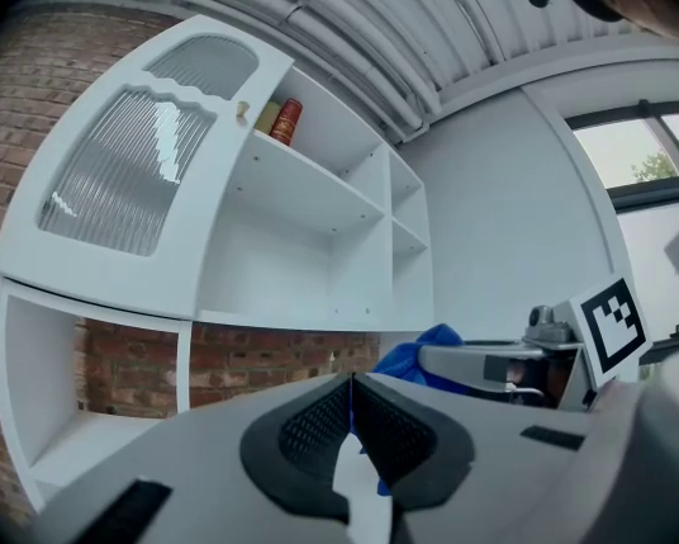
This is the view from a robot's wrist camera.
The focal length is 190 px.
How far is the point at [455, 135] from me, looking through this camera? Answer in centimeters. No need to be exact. 106 cm
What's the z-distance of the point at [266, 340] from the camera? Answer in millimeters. 550 mm
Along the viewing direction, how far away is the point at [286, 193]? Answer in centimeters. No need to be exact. 46 cm
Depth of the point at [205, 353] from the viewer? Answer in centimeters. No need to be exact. 43 cm
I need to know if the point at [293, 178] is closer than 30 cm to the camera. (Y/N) N
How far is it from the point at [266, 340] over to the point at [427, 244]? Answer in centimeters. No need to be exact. 69 cm
